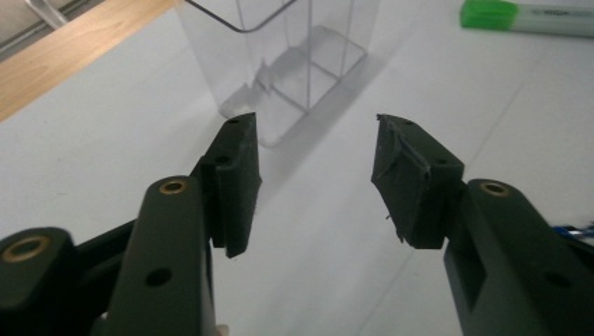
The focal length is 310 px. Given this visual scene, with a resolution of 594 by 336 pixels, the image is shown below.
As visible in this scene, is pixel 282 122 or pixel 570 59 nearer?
pixel 282 122

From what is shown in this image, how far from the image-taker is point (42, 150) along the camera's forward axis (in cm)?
22.6

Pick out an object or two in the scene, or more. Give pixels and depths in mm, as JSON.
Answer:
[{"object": "organizer", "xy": [280, 63], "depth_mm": 163}]

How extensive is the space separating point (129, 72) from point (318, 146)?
17.8 centimetres

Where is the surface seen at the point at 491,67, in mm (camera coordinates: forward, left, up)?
(248, -160, 83)

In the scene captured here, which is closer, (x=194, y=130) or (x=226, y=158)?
(x=226, y=158)

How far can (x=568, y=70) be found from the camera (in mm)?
245

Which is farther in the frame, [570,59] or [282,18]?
[570,59]

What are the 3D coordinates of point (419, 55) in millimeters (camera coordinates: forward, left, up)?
(256, -104, 96)

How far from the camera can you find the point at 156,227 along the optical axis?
65 millimetres

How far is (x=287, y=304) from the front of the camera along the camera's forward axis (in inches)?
6.83

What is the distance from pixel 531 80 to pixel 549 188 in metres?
0.095

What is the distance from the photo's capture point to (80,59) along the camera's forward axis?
0.296m

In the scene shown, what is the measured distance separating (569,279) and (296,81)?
0.532 feet

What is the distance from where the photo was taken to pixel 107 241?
7.3 centimetres

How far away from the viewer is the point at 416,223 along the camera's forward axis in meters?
0.089

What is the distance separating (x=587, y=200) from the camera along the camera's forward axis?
0.196 meters

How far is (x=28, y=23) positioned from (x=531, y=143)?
1767 mm
